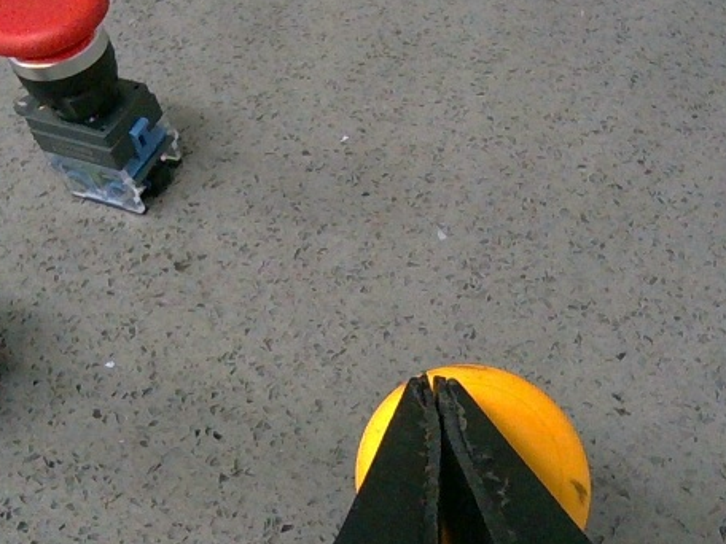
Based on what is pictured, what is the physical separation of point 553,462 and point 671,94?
21.0 centimetres

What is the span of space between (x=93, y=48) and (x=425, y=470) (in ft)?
0.537

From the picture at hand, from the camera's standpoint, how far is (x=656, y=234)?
0.721ft

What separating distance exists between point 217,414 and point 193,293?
0.044 meters

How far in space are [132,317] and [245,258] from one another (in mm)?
42

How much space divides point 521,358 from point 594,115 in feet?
0.376

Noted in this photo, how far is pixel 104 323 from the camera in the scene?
20.7cm

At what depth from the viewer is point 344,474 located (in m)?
0.179

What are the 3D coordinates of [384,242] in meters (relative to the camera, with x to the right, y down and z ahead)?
(0.007, -0.010, 0.222)

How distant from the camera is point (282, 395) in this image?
19.2cm

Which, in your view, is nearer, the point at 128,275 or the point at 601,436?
the point at 601,436

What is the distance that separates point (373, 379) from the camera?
0.637ft

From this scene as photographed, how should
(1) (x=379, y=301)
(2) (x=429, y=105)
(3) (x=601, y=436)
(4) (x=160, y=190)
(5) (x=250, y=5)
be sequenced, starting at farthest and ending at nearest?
(5) (x=250, y=5), (2) (x=429, y=105), (4) (x=160, y=190), (1) (x=379, y=301), (3) (x=601, y=436)

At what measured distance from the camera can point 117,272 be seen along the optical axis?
0.716 feet

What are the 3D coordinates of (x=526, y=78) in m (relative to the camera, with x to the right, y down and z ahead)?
(0.069, -0.082, 0.265)

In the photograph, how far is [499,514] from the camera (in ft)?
0.229

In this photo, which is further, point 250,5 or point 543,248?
point 250,5

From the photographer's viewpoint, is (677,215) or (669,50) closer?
(677,215)

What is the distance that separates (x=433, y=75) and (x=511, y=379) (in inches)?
7.38

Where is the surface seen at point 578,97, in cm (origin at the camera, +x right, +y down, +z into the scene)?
(8.9, -7.2, 25.8)

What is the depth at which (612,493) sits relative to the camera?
0.174 m

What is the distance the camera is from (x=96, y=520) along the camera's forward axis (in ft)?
0.572

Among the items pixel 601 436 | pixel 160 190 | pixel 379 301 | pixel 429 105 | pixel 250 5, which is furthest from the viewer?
pixel 250 5
